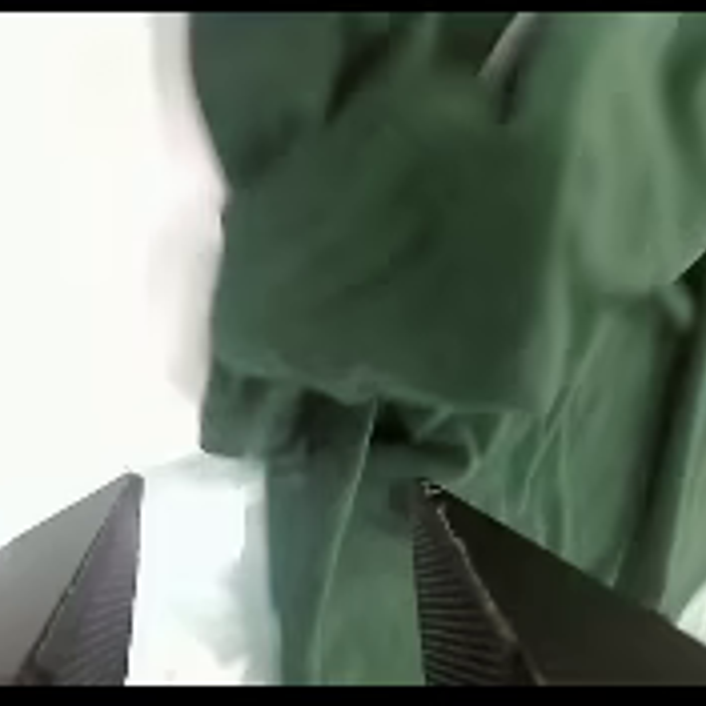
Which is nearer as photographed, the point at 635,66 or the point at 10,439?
the point at 10,439

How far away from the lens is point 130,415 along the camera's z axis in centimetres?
25.9

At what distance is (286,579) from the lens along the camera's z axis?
0.325 metres

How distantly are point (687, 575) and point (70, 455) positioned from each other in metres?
0.476

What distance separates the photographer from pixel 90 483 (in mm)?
256

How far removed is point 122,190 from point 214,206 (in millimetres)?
31

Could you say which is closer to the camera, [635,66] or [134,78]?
[134,78]

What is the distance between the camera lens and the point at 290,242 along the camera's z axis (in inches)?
10.47

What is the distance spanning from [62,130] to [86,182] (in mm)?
14

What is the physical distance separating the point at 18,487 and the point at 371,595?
0.157 metres

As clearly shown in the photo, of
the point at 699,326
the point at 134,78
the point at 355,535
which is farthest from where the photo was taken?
the point at 699,326

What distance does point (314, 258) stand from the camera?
0.886 ft

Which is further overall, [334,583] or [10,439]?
[334,583]

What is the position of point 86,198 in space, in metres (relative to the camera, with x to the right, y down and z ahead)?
(-0.064, -0.037, 0.228)

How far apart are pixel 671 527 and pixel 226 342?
34.7 cm

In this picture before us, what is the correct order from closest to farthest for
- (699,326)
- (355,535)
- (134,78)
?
(134,78), (355,535), (699,326)

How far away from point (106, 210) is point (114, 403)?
0.053m

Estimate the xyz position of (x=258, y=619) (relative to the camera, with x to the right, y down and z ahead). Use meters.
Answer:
(-0.032, 0.091, 0.328)

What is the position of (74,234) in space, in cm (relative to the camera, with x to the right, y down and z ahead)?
(-6.7, -2.8, 22.8)

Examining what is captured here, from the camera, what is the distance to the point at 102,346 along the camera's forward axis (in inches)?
9.64

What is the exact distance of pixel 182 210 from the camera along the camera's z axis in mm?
250

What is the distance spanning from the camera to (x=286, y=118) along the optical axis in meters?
0.255

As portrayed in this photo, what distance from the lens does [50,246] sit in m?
0.224
